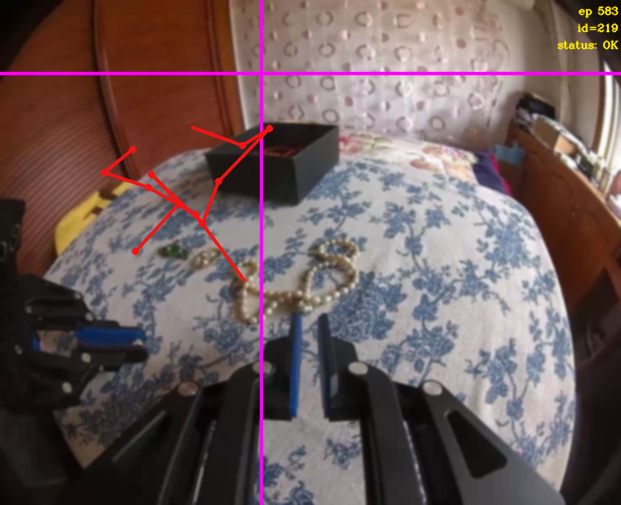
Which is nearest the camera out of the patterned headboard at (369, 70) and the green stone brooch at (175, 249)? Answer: The green stone brooch
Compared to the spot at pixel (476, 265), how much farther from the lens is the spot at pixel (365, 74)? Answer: Around 1.306 meters
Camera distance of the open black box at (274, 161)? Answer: Around 0.223 meters
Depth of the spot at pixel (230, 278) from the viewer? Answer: Around 0.190 meters
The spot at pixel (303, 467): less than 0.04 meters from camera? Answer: No
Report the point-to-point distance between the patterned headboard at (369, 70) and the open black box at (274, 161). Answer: Around 1.977 meters
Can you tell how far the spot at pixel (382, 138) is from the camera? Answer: Around 1.178 meters
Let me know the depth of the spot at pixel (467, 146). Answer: Around 1.548 meters
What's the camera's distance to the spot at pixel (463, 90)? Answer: Around 1.231 meters
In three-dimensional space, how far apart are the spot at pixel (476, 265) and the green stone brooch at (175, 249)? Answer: Around 0.289 meters
